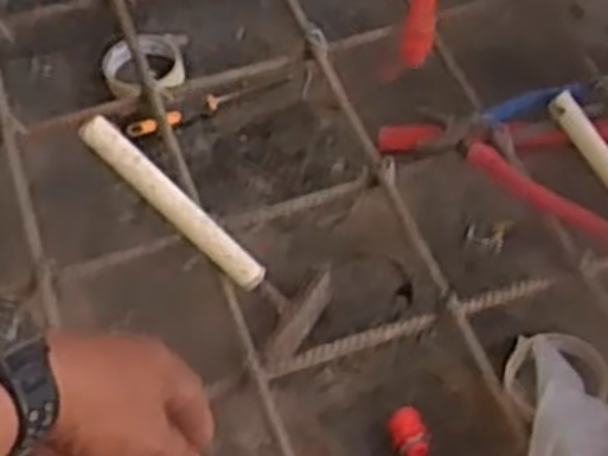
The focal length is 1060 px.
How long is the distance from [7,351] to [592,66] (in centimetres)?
80.7

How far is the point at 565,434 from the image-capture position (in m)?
0.764

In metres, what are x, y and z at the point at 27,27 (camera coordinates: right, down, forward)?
(-0.316, -0.230, 1.275)

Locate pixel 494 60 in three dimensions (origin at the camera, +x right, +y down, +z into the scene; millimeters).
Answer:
(234, -206, 1299)

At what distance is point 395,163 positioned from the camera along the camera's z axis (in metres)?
1.039

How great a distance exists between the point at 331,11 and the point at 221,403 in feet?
1.812

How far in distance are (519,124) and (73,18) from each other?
54.9cm

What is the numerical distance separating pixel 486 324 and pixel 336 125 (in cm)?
30.1

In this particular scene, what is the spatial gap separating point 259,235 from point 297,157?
109 millimetres

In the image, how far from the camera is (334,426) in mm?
904

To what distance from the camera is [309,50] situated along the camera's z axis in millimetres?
1154

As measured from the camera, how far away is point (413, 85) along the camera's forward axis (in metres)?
1.098

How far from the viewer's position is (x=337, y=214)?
1.071 metres

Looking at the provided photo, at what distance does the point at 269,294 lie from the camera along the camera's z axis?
965 mm

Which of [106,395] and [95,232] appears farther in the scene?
[95,232]

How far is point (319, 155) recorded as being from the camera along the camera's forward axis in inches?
44.13

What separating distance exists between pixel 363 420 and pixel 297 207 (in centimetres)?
25.1

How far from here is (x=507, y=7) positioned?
1288 millimetres

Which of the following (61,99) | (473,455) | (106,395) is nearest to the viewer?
(106,395)

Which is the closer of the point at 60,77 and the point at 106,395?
the point at 106,395

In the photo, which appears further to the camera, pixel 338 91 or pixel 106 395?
pixel 338 91

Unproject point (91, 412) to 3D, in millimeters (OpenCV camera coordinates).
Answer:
(-93, 81, 477)

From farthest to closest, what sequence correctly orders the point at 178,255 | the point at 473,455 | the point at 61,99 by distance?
the point at 61,99 → the point at 178,255 → the point at 473,455
